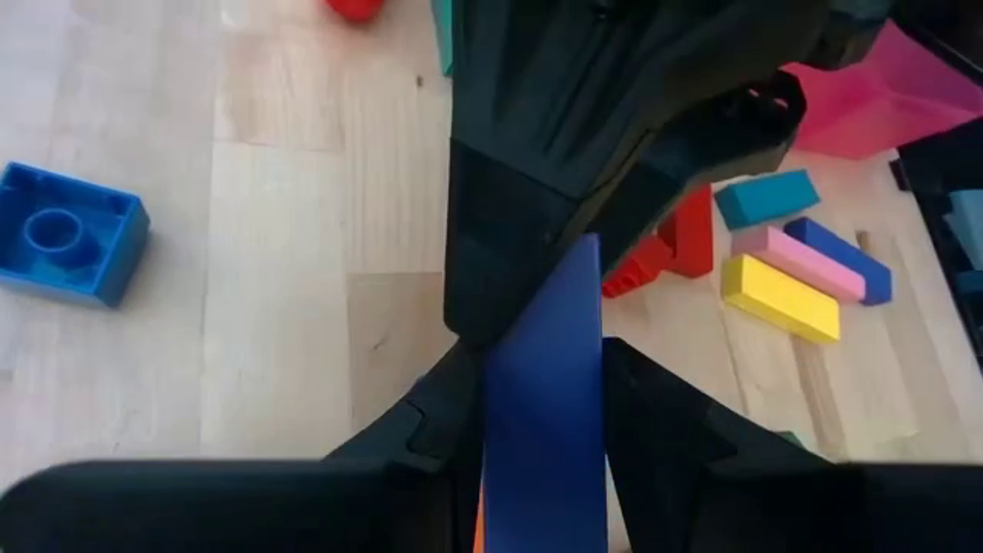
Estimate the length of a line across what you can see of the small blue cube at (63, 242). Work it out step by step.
Actual size ≈ 3.3 cm
Opposite edges: (49, 295), (81, 181)
Size in the image = √((81 - 49)² + (295 - 181)²) = 118 px
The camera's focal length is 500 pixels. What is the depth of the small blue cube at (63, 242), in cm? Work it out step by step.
Distance = focal length × actual size / size in the image = 500 × 3.3 / 118 = 14.0 cm
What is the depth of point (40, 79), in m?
0.167
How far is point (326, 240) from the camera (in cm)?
18.9
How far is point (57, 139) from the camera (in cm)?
16.4
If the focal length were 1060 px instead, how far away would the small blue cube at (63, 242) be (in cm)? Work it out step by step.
Distance = focal length × actual size / size in the image = 1060 × 3.3 / 118 = 29.6 cm
